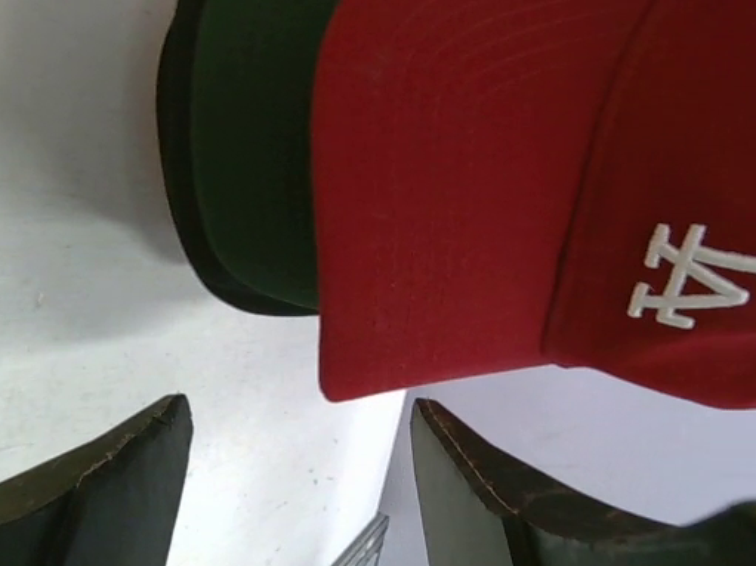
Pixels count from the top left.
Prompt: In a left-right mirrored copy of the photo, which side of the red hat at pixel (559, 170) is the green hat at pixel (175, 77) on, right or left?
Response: right

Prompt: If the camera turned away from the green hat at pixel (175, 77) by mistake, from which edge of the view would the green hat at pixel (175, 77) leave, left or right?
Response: left

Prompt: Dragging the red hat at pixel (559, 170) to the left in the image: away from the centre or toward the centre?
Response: toward the centre

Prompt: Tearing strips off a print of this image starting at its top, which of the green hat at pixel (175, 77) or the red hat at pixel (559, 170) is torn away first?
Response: the green hat

